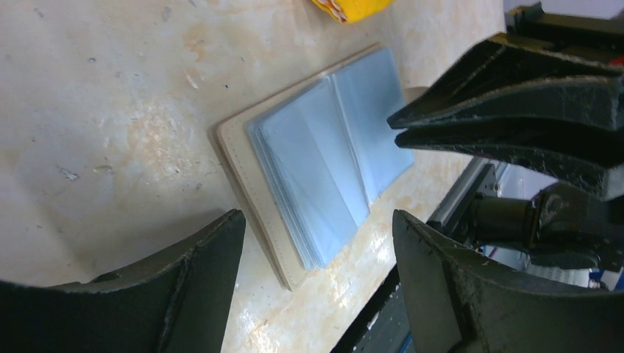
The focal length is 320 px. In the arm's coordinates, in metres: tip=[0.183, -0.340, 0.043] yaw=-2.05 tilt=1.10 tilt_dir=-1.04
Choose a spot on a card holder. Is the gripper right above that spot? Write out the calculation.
Card holder: pixel (324, 162)
Going straight down, the gripper lands at: (272, 211)
Gap right in the image ~ 0.031 m
Gap up in the image ~ 0.027 m
Image right, in the arm's axes = (cos(yaw), sin(yaw)) = (cos(-2.05), sin(-2.05)) = (-0.461, -0.887)
Image up, in the arm's axes = (-sin(yaw), cos(yaw)) = (0.887, -0.461)
Move = gap right * image right + gap up * image up = 0.031 * (-0.461, -0.887) + 0.027 * (0.887, -0.461) = (0.010, -0.040) m
New position = tip + move = (0.183, -0.340) + (0.010, -0.040) = (0.193, -0.380) m
Length of the move = sqrt(0.010**2 + (-0.040)**2) = 0.041 m
Lined up (within 0.02 m)? 0.041 >= 0.02, so no
